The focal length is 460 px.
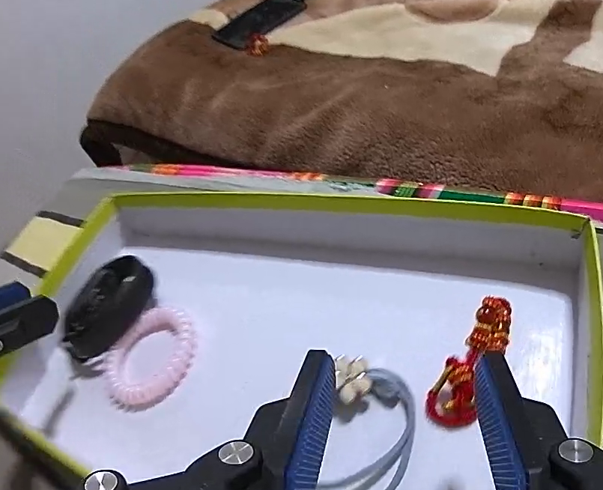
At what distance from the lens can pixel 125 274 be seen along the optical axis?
0.248m

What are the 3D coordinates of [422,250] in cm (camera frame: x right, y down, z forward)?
(5.5, 0.3, 20.5)

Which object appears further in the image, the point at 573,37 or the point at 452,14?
the point at 452,14

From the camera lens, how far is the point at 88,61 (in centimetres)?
127.9

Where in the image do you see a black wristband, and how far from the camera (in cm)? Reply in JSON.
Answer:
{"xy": [108, 305], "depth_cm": 22.7}

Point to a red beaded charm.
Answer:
(471, 357)

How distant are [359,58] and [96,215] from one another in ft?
1.375

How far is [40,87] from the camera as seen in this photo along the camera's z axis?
1.208 m

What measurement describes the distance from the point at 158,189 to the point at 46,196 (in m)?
1.287

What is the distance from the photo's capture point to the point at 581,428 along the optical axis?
0.122 meters

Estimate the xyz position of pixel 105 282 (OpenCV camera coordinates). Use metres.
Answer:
(-0.117, 0.021, 0.254)

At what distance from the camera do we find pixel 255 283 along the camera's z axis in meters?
0.233

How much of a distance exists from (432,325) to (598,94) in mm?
349

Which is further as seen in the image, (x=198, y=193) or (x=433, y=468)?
(x=198, y=193)

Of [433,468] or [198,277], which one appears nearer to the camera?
[433,468]

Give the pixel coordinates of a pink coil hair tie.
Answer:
(153, 357)

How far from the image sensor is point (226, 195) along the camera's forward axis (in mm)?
241

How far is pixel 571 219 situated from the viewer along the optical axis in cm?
16.1

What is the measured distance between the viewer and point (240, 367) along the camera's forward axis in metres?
0.199

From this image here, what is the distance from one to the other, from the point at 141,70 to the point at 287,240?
58.4cm
